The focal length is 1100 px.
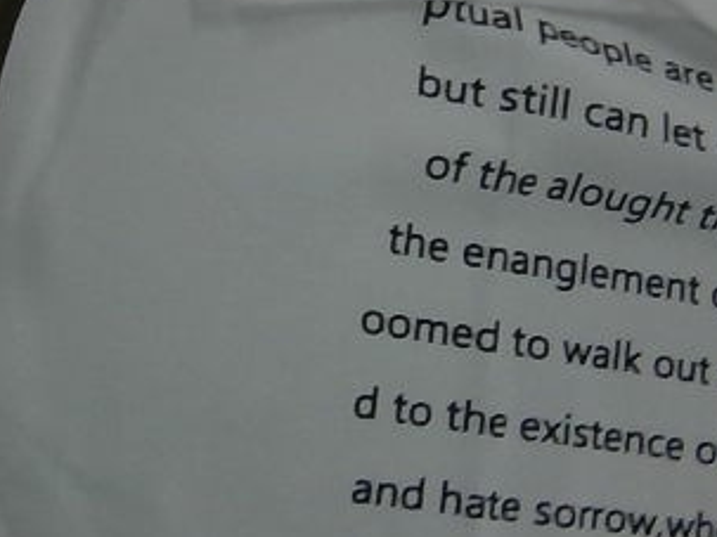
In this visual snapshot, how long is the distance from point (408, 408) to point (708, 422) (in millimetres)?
93

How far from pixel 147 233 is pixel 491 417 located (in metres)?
0.11

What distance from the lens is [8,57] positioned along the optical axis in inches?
10.04

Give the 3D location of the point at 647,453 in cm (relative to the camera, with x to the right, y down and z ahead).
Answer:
(8.0, 5.1, 32.3)

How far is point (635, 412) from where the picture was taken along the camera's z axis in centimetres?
32.2

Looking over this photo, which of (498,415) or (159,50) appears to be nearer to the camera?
(159,50)

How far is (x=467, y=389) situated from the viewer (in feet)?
0.99

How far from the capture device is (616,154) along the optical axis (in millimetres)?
315

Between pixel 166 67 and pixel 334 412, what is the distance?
9.8cm

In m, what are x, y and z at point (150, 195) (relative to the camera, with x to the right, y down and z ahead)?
(-0.051, -0.018, 0.269)

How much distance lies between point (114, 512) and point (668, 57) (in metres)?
0.20

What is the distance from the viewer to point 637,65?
0.32m

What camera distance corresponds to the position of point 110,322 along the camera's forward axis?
266 mm

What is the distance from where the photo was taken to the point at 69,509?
264 mm

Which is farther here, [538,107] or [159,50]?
[538,107]

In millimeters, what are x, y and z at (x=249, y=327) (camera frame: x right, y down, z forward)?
(-28, 15, 279)

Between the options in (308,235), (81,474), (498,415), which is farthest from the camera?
(498,415)

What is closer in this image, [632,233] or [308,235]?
[308,235]

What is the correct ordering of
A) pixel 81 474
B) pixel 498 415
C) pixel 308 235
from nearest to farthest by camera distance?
1. pixel 81 474
2. pixel 308 235
3. pixel 498 415

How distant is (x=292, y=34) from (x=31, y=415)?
0.12m

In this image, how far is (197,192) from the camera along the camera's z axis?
273mm

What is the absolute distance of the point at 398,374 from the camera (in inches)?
11.62

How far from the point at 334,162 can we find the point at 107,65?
0.06 meters
